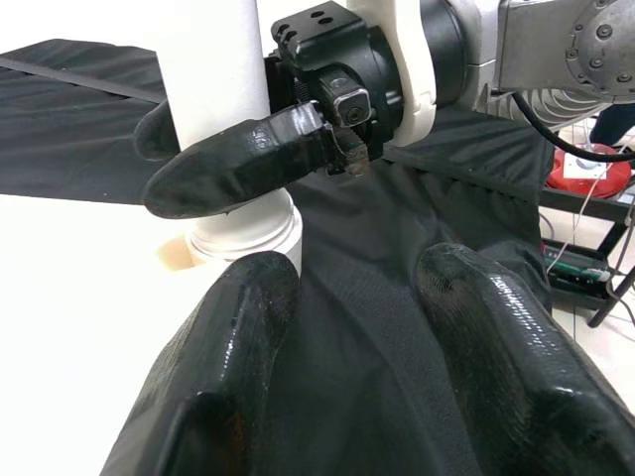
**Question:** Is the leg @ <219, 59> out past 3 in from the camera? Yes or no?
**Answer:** yes

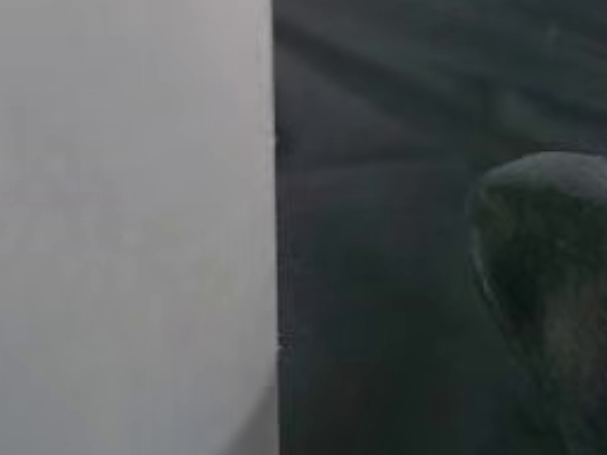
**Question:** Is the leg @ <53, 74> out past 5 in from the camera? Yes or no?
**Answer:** no

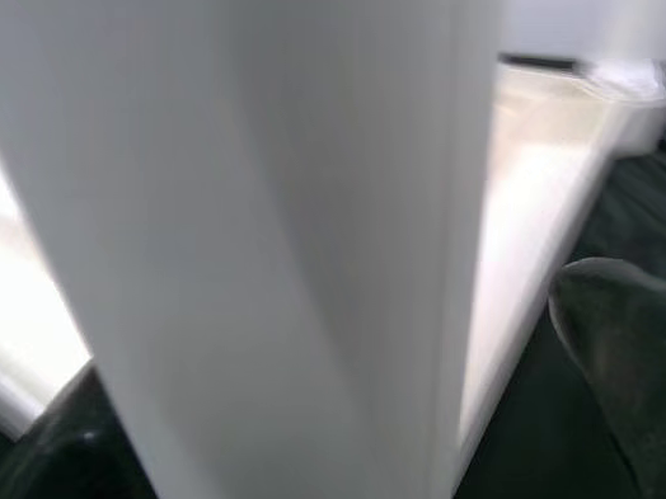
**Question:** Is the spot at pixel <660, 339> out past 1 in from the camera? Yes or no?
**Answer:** yes

